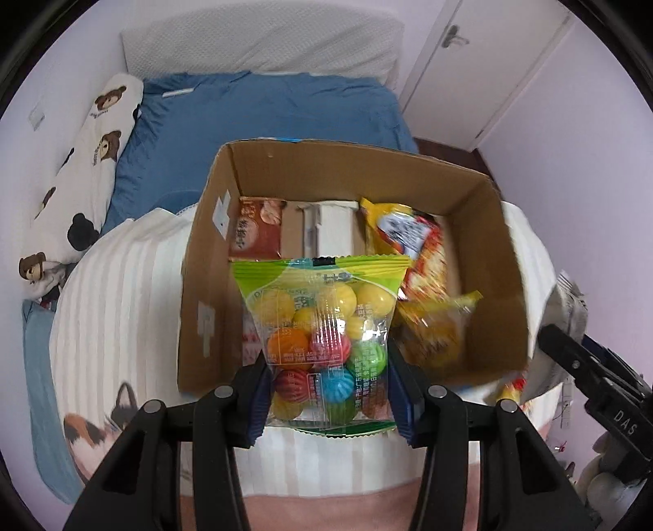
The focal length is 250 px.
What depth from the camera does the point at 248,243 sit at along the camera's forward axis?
294 mm

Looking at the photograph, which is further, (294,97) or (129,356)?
(294,97)

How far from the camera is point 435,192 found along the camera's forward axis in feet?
0.961

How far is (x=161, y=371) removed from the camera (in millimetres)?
227

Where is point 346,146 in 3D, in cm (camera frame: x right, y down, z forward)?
(1.9, -13.4, 23.3)

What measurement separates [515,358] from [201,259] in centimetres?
33.5

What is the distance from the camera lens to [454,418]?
0.195 ft

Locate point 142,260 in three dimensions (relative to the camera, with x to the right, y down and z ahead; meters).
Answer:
(-0.234, -0.020, 0.253)

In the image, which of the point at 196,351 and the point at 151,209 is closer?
the point at 196,351

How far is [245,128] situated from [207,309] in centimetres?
84.1

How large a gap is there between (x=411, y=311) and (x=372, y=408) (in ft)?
0.525

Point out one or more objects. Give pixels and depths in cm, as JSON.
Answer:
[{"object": "open cardboard box", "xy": [204, 286], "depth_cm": 22.0}, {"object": "brown packet", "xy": [257, 228], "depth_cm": 29.9}, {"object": "striped blanket", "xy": [122, 294], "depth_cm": 23.8}]

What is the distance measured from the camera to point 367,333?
96mm

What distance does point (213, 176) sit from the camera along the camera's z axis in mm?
218

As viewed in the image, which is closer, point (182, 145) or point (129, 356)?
point (129, 356)

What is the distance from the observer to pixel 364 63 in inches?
38.27

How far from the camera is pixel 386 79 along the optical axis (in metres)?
1.093

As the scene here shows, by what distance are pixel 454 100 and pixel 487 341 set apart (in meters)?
1.804
